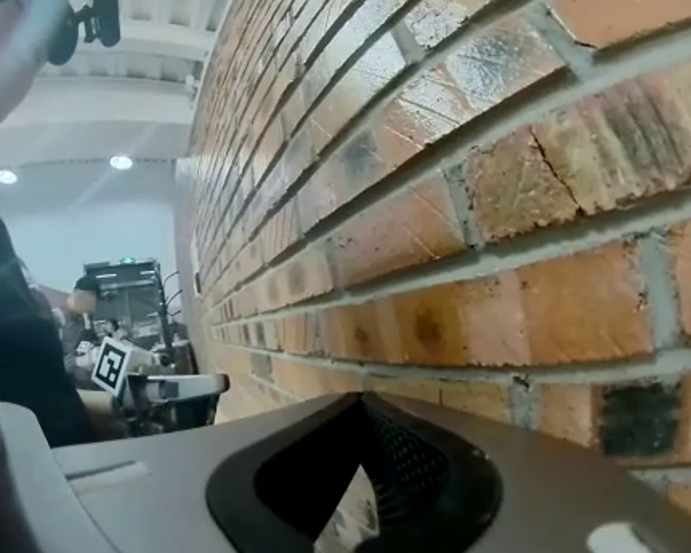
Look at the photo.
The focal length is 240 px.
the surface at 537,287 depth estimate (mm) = 91
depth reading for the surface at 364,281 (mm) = 180
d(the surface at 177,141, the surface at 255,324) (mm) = 1783
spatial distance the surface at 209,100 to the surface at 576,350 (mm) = 1164
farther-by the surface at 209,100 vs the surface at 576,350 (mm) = 673
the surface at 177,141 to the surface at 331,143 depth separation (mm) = 1222
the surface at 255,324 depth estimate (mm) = 415
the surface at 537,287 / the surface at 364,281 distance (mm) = 114
